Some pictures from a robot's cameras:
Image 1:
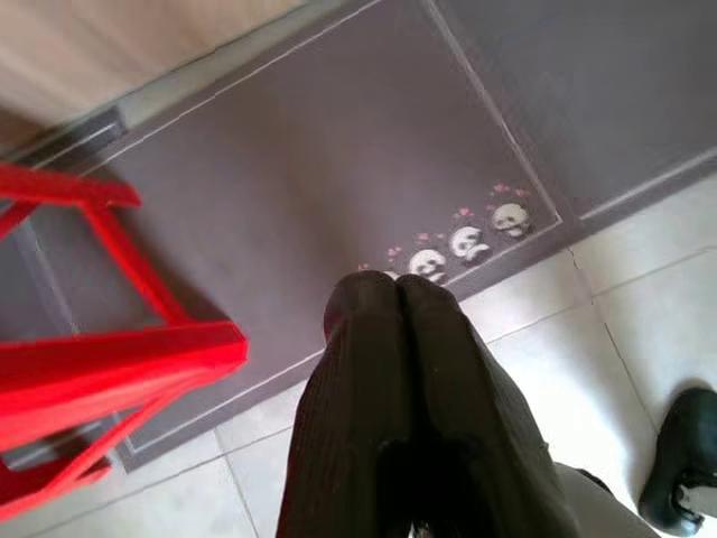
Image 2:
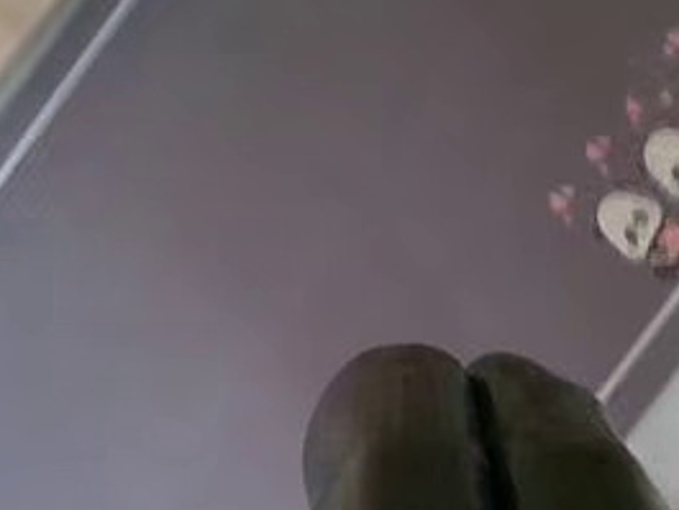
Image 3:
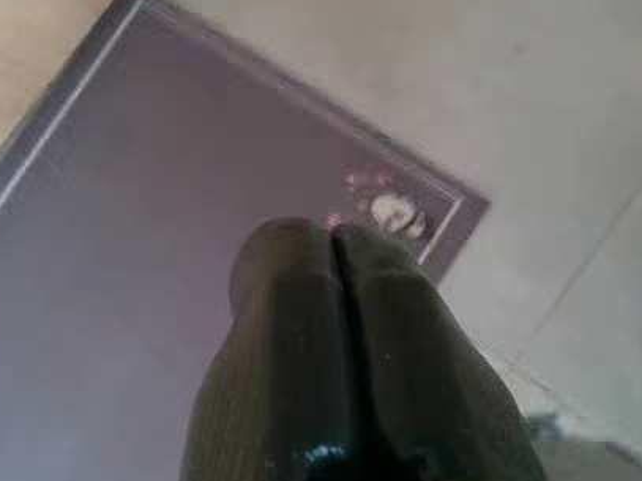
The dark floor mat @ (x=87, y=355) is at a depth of 65.9 centimeters.
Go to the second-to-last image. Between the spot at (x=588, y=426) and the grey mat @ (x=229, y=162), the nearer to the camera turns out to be the spot at (x=588, y=426).
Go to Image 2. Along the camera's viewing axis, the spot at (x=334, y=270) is 66.1 centimeters out.
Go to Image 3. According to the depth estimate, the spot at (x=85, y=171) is 67.2 centimeters from the camera.
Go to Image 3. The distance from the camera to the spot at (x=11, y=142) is 63.2 centimeters.
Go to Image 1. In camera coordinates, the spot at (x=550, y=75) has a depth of 62.9 centimeters.
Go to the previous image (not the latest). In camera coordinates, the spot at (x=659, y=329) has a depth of 62.9 centimeters.
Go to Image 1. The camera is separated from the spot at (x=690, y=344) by 60.7 centimeters.
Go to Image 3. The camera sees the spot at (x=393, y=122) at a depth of 66.1 centimeters.
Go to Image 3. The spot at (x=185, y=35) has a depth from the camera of 67.6 centimeters.
